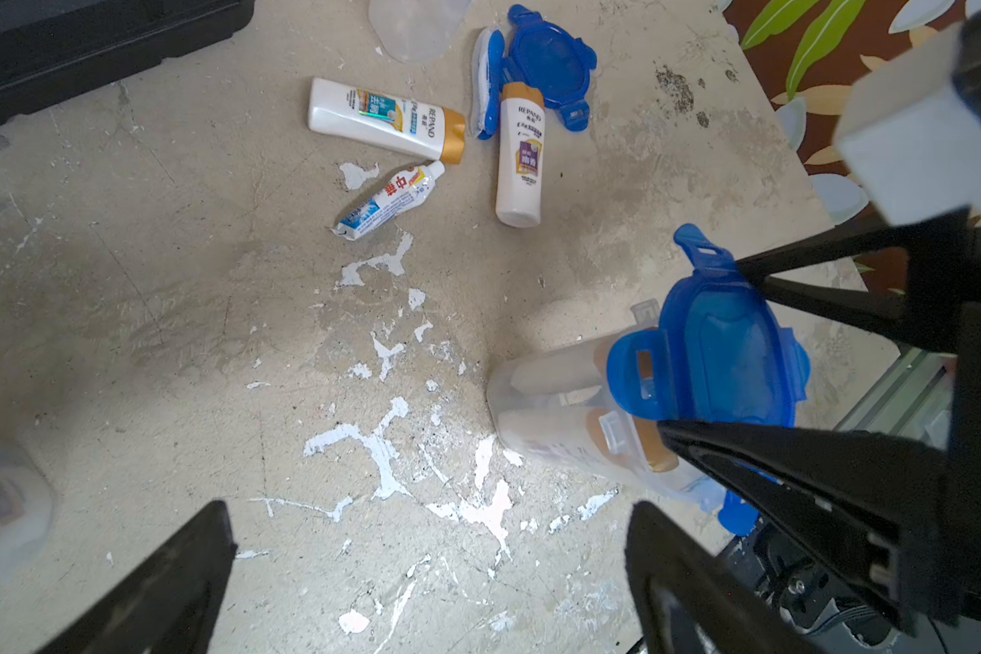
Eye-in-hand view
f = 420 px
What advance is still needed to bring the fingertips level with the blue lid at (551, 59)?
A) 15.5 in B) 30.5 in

A

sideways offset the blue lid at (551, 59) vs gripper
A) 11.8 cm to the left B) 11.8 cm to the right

B

